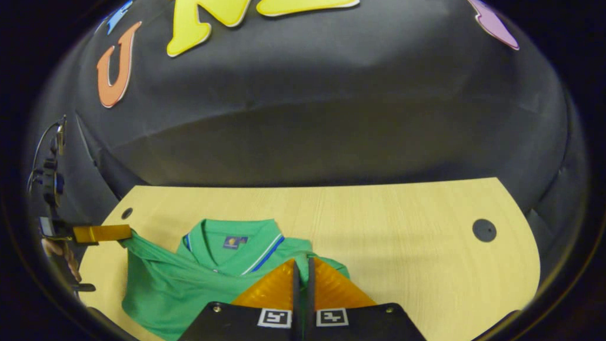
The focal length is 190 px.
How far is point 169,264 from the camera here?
21.5 cm

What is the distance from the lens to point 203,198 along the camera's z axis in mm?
382

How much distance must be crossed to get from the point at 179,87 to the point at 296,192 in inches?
12.73

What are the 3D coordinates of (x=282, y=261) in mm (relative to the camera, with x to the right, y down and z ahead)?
(-27, 134, 222)

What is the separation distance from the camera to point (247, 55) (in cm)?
22.2

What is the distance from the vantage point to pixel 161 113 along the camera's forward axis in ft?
0.994

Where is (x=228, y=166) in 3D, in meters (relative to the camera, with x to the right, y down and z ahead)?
(-0.151, -0.009, 0.365)

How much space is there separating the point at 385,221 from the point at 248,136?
0.269 m

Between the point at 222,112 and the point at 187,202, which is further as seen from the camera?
the point at 187,202

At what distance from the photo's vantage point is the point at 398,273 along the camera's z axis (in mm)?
181

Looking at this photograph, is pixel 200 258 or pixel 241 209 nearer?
pixel 200 258

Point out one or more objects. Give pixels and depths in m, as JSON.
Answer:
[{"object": "shirt", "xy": [202, 280], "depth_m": 0.196}]

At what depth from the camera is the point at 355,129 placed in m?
0.272

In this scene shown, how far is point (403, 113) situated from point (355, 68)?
10.3 cm

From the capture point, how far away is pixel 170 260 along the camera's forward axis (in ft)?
0.720

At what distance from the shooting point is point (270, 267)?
21.9 cm

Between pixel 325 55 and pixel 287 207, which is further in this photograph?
pixel 287 207

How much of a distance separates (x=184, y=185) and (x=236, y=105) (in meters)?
0.316
